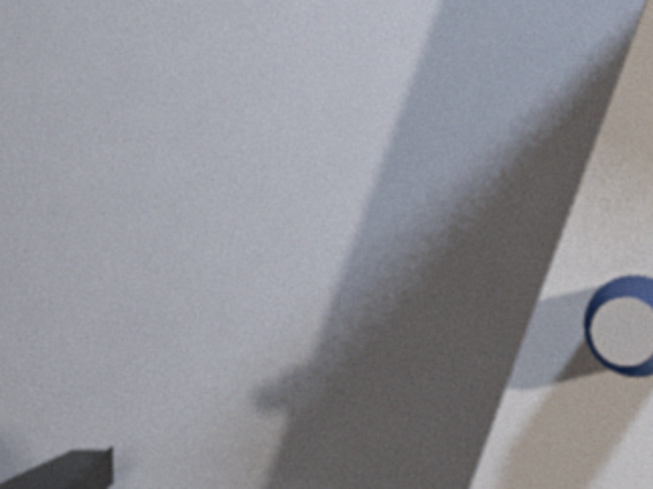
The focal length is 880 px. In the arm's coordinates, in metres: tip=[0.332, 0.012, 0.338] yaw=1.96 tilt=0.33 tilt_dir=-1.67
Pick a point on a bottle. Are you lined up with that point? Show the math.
Bottle: at (637, 325)
Where the gripper would land: (613, 346)
Gap right in the image ≈ 0.010 m
Gap up in the image ≈ 0.010 m
Image right, in the arm's axes = (cos(yaw), sin(yaw)) = (cos(1.96), sin(1.96)) = (-0.379, 0.925)
Image up, in the arm's axes = (-sin(yaw), cos(yaw)) = (-0.925, -0.379)
Move = gap right * image right + gap up * image up = 0.010 * (-0.379, 0.925) + 0.010 * (-0.925, -0.379) = (-0.013, 0.005) m
New position = tip + move = (0.332, 0.012) + (-0.013, 0.005) = (0.319, 0.017) m
Length of the move = sqrt((-0.013)^2 + 0.005^2) = 0.014 m
Lined up (within 0.02 m)? 0.014 < 0.02, so yes
